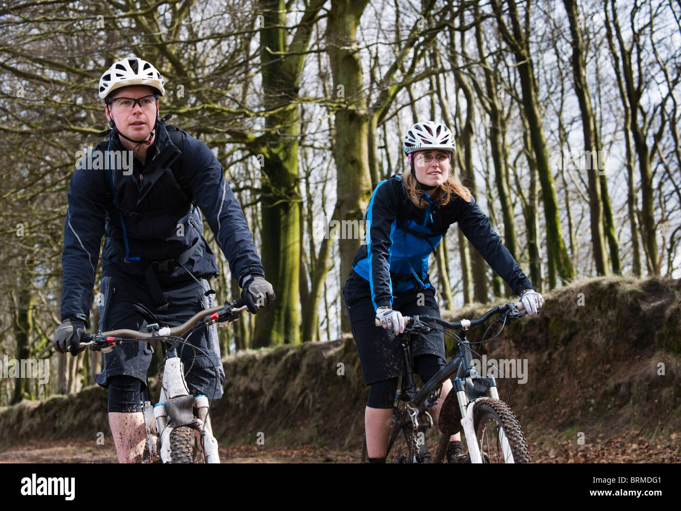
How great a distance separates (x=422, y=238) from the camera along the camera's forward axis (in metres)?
4.66

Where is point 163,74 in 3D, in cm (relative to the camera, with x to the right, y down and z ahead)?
(-293, -301, 1270)

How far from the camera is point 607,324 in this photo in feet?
28.4

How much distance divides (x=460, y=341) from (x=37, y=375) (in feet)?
76.6

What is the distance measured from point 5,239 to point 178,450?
551 inches

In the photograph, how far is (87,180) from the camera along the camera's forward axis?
3.65 m

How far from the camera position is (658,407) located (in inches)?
296

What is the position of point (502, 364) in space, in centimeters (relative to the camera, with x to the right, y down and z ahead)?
(203, 136, 957)

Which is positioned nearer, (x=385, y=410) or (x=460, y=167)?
(x=385, y=410)

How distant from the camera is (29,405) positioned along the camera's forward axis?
71.4ft

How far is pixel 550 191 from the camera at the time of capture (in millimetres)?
12161

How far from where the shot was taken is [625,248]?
28.4 m

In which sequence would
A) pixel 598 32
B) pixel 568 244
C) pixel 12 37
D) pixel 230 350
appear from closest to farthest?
pixel 12 37, pixel 598 32, pixel 568 244, pixel 230 350

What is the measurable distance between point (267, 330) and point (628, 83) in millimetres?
8246

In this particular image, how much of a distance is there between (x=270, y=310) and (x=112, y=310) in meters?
11.8

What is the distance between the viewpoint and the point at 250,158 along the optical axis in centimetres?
1955

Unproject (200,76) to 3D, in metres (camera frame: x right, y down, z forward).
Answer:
(-2.33, -2.98, 12.75)

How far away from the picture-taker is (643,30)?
1489 centimetres

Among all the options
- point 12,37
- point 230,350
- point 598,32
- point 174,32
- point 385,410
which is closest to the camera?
point 385,410

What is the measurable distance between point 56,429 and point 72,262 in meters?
17.8

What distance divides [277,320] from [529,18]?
7.52 metres

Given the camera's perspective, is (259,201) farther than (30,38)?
Yes

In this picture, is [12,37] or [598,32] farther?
[598,32]
